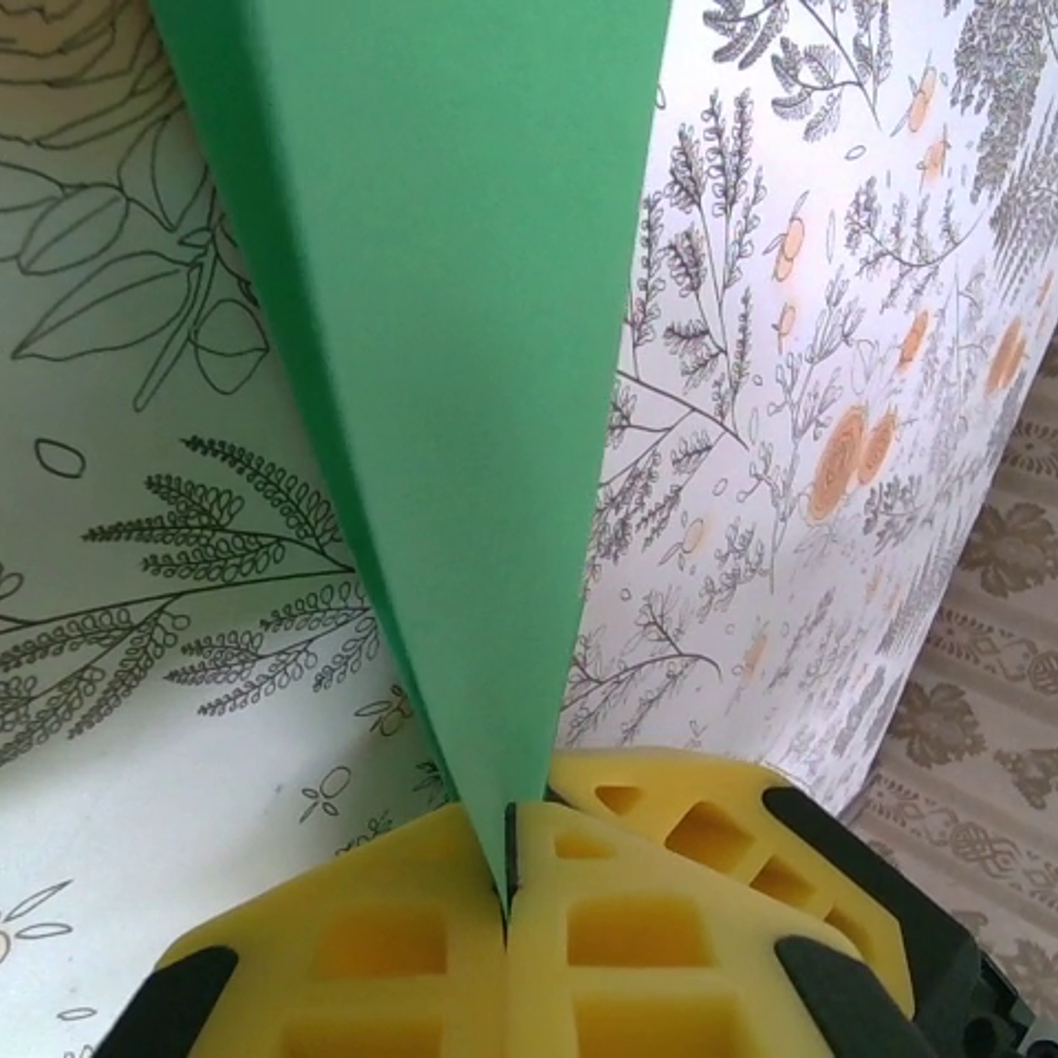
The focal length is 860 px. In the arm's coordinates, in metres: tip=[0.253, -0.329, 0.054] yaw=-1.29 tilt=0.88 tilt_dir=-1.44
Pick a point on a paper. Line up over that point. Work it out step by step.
Paper: at (435, 333)
Going straight down, the gripper lands at: (278, 689)
Offset right in the image ≈ 0.026 m
Offset up in the image ≈ 0.043 m
Image right, in the arm's axes = (cos(yaw), sin(yaw)) = (cos(-1.29), sin(-1.29)) = (0.277, -0.961)
Image up, in the arm's axes = (-sin(yaw), cos(yaw)) = (0.961, 0.277)
Move = offset right × image right + offset up × image up = 0.026 × (0.277, -0.961) + 0.043 × (0.961, 0.277) = (0.049, -0.013) m
Goal = tip + move = (0.253, -0.329) + (0.049, -0.013) = (0.302, -0.342) m
Length of the move = √(0.049² + (-0.013)²) = 0.051 m
Already lined up (within 0.02 m)? 0.051 ≥ 0.02, so no
